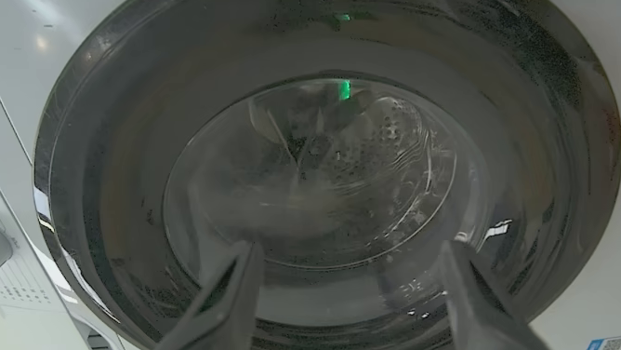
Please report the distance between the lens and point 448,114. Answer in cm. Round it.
36 centimeters
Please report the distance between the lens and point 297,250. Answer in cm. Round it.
51 centimeters
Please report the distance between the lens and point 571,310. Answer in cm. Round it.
52 centimeters
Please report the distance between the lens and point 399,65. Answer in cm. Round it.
33 centimeters
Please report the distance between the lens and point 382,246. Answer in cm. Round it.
51 centimeters
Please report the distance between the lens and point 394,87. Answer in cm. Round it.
34 centimeters
